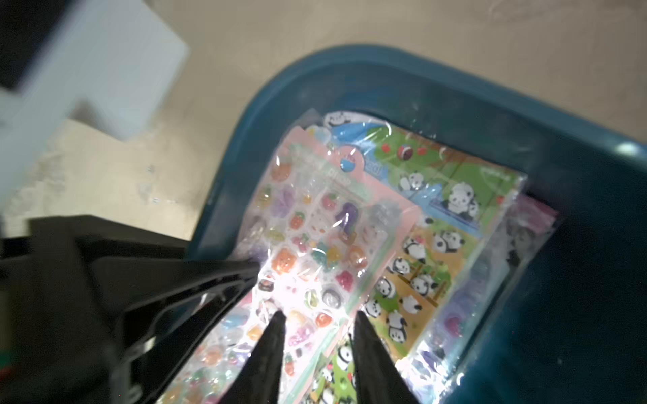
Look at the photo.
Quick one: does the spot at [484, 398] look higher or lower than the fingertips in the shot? Lower
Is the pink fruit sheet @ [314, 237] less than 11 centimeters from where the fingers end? Yes
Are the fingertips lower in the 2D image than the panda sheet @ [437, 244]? Yes
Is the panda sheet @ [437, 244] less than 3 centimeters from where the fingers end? No
